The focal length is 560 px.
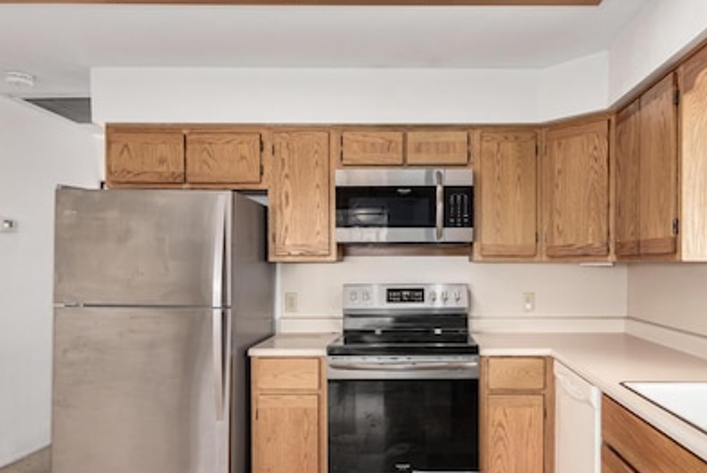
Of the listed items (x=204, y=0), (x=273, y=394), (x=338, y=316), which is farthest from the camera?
(x=338, y=316)

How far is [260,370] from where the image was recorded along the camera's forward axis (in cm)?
285

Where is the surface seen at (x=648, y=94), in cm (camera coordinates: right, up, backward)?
(129, 62, -236)

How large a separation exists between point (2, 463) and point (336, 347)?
2509 mm

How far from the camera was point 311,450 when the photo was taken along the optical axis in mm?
2798

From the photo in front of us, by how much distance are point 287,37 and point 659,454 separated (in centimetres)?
231

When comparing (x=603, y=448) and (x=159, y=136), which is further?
(x=159, y=136)

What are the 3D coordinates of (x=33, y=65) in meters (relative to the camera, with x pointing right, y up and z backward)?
(-1.68, 0.89, -3.28)

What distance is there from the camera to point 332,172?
316cm

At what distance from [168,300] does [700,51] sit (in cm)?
246

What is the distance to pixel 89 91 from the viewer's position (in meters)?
3.66

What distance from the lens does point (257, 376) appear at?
2855 mm

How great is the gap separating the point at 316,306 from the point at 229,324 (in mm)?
767

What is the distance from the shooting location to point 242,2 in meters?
2.39

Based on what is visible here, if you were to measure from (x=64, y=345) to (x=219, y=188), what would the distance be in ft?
3.57

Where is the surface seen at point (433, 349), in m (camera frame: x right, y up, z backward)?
(0.40, -0.56, -2.71)

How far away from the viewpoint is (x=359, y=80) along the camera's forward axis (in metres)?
3.15

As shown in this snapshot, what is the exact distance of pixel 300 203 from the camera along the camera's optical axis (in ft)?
10.4

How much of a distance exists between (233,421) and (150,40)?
185 centimetres

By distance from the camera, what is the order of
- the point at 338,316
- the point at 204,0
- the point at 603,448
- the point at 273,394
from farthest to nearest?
the point at 338,316, the point at 273,394, the point at 204,0, the point at 603,448

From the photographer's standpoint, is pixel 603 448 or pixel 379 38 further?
pixel 379 38

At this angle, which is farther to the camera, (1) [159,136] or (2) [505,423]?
(1) [159,136]

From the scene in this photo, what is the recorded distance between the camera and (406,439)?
8.77 ft
